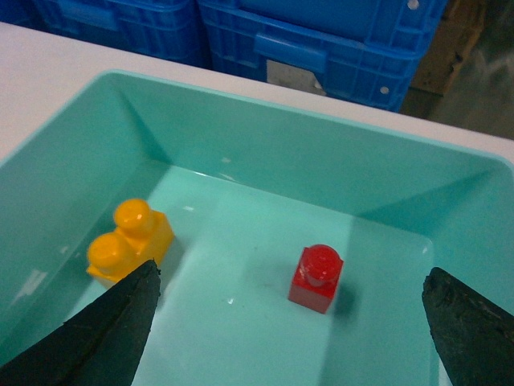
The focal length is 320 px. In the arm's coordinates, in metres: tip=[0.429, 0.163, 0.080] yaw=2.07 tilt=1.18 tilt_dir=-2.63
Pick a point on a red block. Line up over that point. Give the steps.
Red block: at (315, 281)
Where the gripper would land: (278, 373)
Error right in the picture ≈ 0.024 m
Error up in the picture ≈ 0.046 m
Picture right, in the arm's axes = (cos(yaw), sin(yaw)) = (cos(2.07), sin(2.07)) = (-0.479, 0.878)
Picture up, in the arm's axes = (-sin(yaw), cos(yaw)) = (-0.878, -0.479)
Move = error right * picture right + error up * picture up = 0.024 * (-0.479, 0.878) + 0.046 * (-0.878, -0.479) = (-0.052, -0.001) m
New position = tip + move = (0.429, 0.163) + (-0.052, -0.001) = (0.377, 0.162) m
Length of the move = sqrt((-0.052)^2 + (-0.001)^2) = 0.052 m
Lined up before the move (within 0.02 m)? 0.052 >= 0.02, so no
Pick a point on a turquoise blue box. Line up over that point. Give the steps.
Turquoise blue box: at (255, 181)
Where the gripper would land: (278, 373)
Error right in the picture ≈ -0.020 m
Error up in the picture ≈ 0.162 m
Picture right, in the arm's axes = (cos(yaw), sin(yaw)) = (cos(2.07), sin(2.07)) = (-0.479, 0.878)
Picture up, in the arm's axes = (-sin(yaw), cos(yaw)) = (-0.878, -0.479)
Move = error right * picture right + error up * picture up = -0.020 * (-0.479, 0.878) + 0.162 * (-0.878, -0.479) = (-0.133, -0.095) m
New position = tip + move = (0.429, 0.163) + (-0.133, -0.095) = (0.296, 0.068) m
Length of the move = sqrt((-0.133)^2 + (-0.095)^2) = 0.163 m
Lined up before the move (within 0.02 m)? 0.163 >= 0.02, so no
